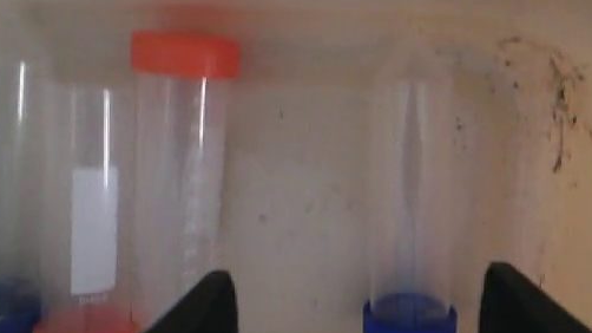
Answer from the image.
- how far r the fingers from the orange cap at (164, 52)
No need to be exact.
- Something like 12 centimeters.
